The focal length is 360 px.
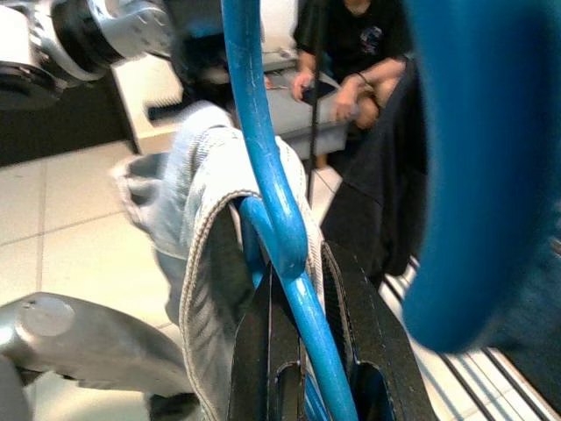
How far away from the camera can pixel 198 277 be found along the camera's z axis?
10.8cm

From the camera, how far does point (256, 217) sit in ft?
0.272

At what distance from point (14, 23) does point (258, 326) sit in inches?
13.20

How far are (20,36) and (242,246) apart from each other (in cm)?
29.6

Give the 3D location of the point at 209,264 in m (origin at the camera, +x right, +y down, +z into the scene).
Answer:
(-0.022, 0.019, 0.108)

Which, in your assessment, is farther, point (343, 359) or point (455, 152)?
point (343, 359)

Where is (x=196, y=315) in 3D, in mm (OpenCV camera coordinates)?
(-27, 36, 113)

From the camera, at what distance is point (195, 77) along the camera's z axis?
0.749 feet

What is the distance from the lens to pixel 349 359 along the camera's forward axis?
6.7cm

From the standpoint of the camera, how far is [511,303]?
6.6 centimetres

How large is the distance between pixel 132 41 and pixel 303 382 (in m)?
0.285

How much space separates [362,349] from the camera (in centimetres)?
6.6

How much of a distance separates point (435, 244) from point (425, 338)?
0.020 meters

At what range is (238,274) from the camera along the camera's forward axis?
11.3 cm

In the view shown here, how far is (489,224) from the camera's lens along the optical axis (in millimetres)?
52

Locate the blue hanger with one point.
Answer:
(264,167)

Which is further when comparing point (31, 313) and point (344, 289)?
point (31, 313)

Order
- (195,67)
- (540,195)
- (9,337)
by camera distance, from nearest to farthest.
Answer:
(540,195) → (195,67) → (9,337)
